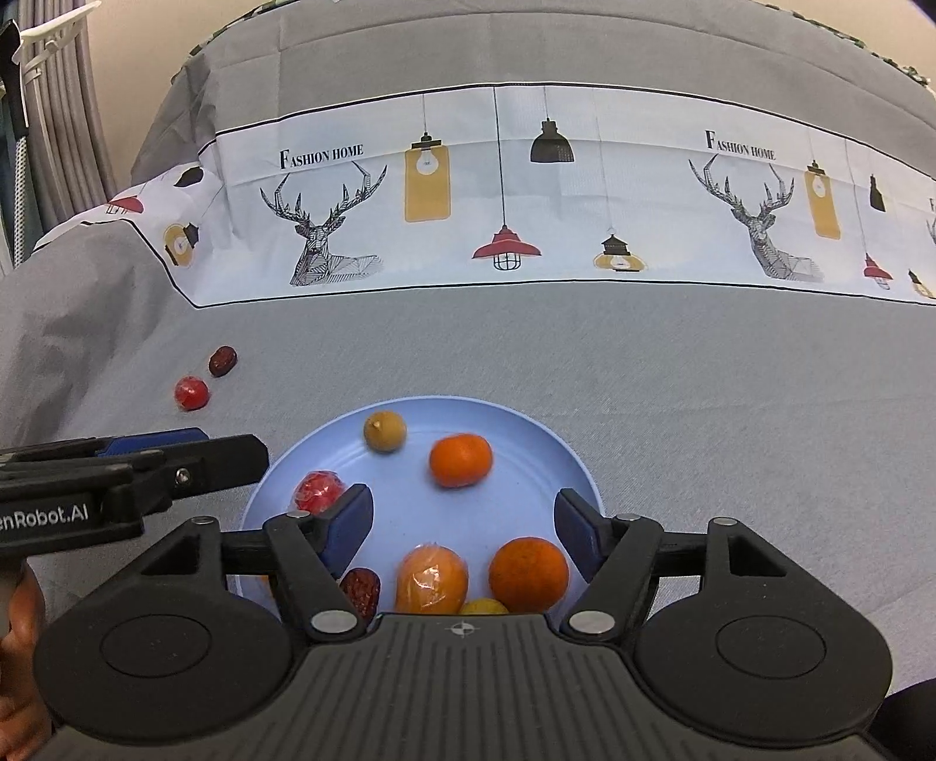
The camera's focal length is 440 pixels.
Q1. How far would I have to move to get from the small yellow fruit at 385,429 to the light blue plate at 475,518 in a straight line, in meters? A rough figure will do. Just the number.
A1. 0.08

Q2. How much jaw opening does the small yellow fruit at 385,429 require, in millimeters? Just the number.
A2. 29

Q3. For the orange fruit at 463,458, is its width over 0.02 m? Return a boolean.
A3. True

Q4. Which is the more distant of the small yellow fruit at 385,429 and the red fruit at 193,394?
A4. red fruit

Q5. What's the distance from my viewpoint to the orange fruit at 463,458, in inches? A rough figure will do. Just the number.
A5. 10

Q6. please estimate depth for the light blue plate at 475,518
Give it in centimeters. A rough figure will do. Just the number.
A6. 25

